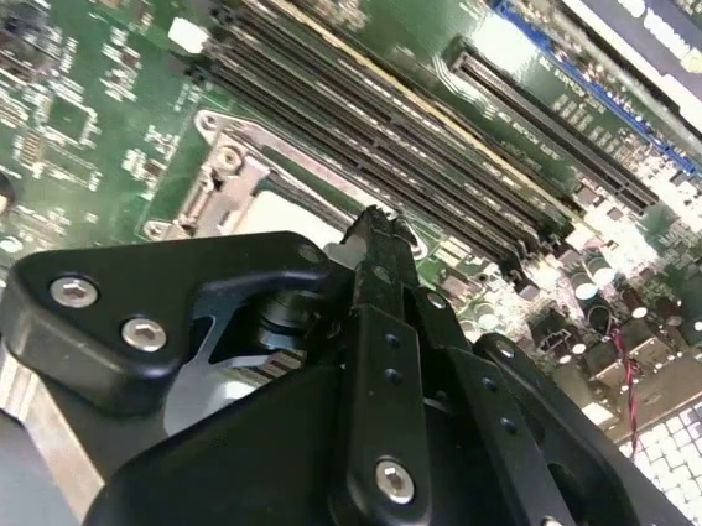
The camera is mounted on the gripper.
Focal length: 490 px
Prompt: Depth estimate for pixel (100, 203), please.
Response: about 200 mm

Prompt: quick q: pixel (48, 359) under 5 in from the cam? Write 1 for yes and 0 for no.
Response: 1

